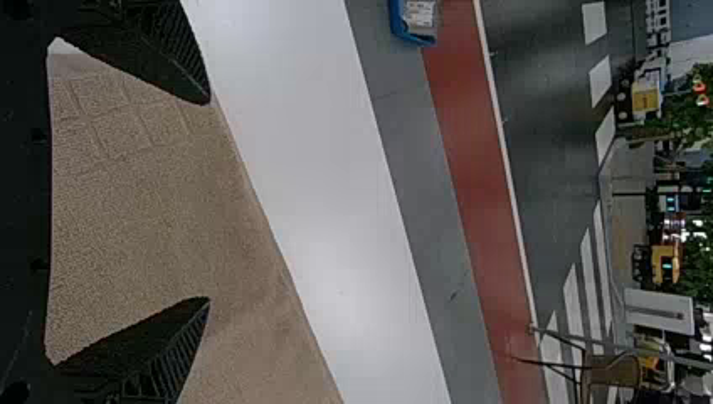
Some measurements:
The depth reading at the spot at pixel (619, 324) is 6.18 metres.
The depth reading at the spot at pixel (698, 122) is 6.61 metres.
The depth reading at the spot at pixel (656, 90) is 6.69 metres.
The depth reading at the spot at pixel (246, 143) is 0.31 metres.
